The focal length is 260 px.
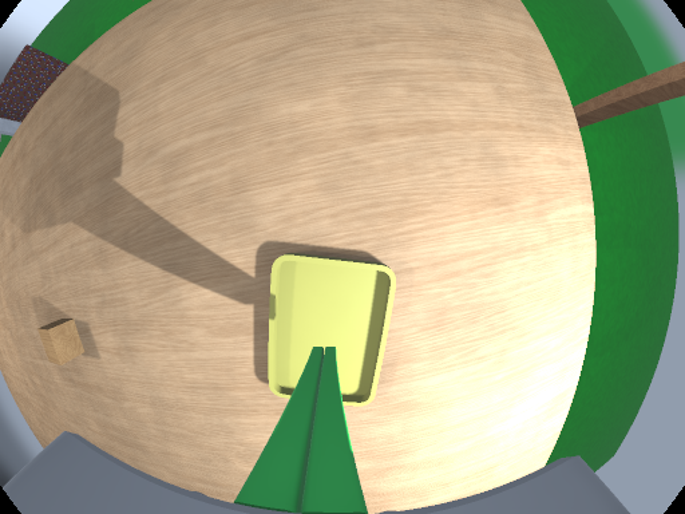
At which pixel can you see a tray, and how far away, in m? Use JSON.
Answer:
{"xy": [329, 320], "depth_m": 0.167}

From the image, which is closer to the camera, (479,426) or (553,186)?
(553,186)

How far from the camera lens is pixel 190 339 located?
0.567 feet

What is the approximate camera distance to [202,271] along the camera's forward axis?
166 mm

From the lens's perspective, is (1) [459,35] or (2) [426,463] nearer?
(1) [459,35]

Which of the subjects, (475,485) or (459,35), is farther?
(475,485)

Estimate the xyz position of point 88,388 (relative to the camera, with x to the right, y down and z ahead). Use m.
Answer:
(-0.340, 0.176, 0.187)

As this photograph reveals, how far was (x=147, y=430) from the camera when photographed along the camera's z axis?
0.191m

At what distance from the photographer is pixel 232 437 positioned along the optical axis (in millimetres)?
187

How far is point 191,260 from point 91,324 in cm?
17.5

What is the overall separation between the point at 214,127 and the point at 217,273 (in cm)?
10.6

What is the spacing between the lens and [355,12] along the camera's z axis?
0.139 m

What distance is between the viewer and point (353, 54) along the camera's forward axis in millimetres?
145

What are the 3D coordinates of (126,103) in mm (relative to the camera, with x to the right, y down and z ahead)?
(-200, -142, 146)

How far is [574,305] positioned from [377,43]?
0.286 m

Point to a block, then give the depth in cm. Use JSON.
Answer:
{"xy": [68, 340], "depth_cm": 15.9}

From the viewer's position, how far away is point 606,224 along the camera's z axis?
1092 millimetres

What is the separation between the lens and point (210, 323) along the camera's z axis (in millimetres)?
171

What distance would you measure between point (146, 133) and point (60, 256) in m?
0.190
